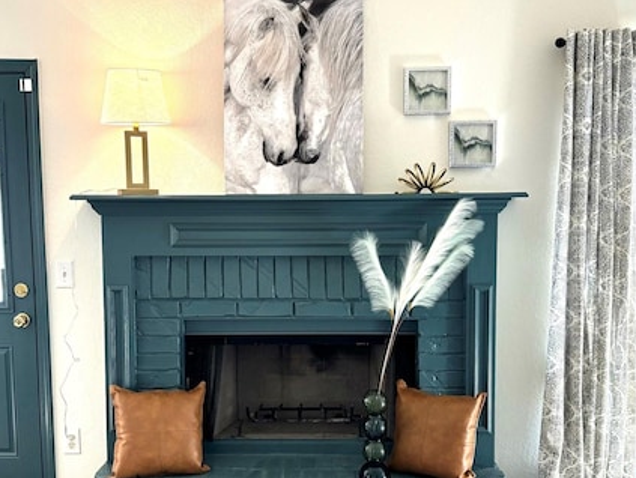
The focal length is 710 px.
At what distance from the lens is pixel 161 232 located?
2963mm

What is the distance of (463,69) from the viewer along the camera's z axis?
3.05 meters

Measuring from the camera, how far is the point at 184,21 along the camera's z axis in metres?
3.04

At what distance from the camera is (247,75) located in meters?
3.00

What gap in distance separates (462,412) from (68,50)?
2235 millimetres

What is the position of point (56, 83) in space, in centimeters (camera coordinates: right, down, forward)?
(-112, -67, 307)

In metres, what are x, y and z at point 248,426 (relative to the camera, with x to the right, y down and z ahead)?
(-0.31, 0.84, 3.18)

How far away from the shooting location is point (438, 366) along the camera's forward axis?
9.92 feet

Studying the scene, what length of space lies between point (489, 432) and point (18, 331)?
2.10 m

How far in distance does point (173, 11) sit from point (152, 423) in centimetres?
172

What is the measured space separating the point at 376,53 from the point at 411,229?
76 centimetres

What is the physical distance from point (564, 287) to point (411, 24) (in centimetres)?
127

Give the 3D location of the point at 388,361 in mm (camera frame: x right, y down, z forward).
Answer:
(312, 542, 3136)

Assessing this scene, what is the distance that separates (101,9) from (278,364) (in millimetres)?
1713

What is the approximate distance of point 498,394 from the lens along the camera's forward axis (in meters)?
3.14

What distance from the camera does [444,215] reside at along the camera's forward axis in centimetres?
294

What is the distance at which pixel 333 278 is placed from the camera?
9.86ft

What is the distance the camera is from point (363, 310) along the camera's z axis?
301cm
